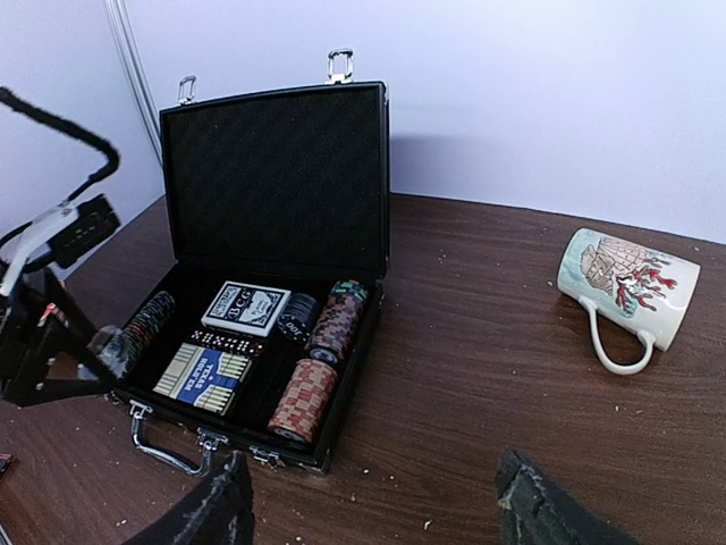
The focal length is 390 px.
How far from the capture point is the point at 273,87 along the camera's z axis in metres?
0.588

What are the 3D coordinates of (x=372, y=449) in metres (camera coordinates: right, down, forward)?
(0.003, 0.149, 0.299)

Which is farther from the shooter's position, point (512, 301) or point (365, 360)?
point (512, 301)

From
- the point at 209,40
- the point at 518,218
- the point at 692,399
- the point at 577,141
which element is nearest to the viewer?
the point at 692,399

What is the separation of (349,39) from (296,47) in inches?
3.70

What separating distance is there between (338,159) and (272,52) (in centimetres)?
31.2

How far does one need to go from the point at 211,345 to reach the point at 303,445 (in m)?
0.167

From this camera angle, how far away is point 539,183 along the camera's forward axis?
0.516 m

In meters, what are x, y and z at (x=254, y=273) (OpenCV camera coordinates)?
(-0.137, 0.004, 0.451)

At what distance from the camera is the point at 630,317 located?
1.014ft

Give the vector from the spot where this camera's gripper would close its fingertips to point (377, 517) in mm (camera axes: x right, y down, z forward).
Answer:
(5, 133, 159)

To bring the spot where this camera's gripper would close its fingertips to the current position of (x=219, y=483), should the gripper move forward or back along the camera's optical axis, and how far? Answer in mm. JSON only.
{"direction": "back", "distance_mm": 18}

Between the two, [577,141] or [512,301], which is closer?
[512,301]

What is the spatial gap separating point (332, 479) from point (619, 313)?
0.998ft

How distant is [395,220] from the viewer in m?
0.558

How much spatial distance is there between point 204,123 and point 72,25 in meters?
0.501

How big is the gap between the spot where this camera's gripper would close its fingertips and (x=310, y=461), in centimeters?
20.1

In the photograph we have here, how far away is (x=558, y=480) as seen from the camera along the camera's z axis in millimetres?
248

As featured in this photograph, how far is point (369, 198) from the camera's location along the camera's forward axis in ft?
1.296

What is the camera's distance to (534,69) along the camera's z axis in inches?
16.64

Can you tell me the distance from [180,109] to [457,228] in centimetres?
40.2

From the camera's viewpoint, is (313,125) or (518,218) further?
(518,218)

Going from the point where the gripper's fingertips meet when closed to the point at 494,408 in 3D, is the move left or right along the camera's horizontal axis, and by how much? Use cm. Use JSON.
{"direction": "right", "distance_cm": 10.8}

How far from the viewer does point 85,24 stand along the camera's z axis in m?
0.521

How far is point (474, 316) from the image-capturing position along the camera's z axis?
0.398 m

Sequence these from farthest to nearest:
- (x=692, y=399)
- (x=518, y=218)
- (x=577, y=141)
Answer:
(x=518, y=218)
(x=577, y=141)
(x=692, y=399)

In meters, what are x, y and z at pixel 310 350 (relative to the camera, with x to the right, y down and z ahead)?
(-0.053, 0.072, 0.341)
